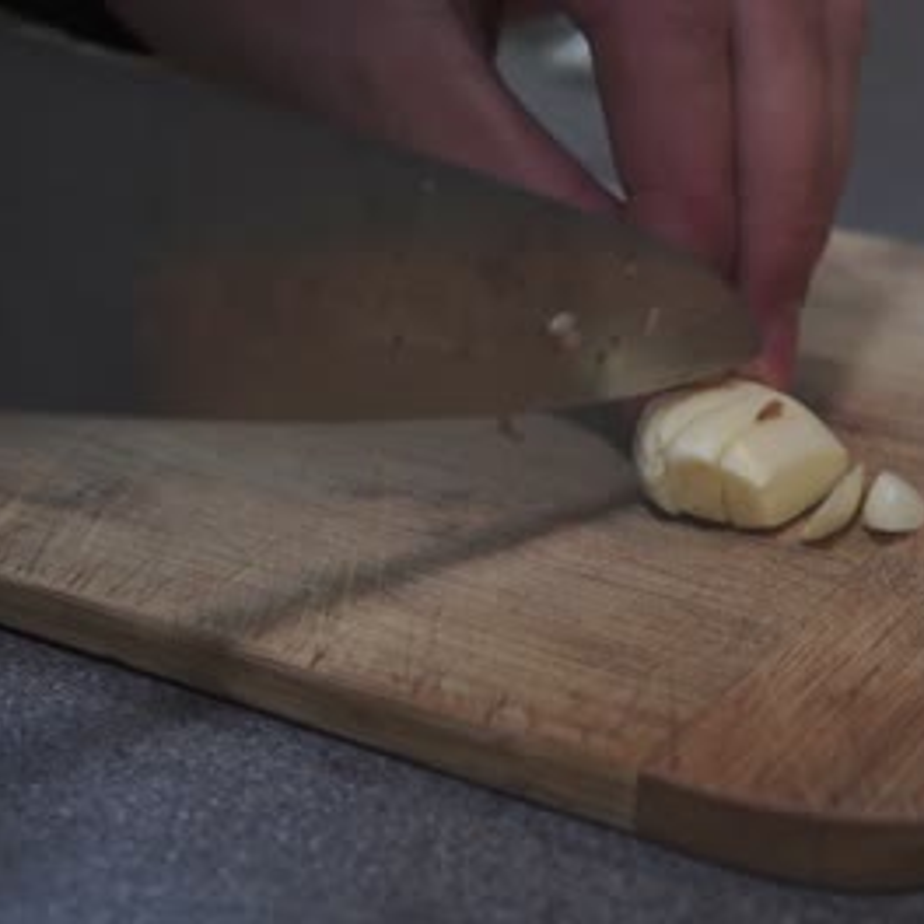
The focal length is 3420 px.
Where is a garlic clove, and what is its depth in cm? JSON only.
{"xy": [694, 446], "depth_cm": 45.6}
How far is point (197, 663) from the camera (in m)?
0.431
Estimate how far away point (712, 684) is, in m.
0.421
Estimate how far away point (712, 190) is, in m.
0.475
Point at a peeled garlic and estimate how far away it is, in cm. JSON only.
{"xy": [736, 456], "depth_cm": 45.5}
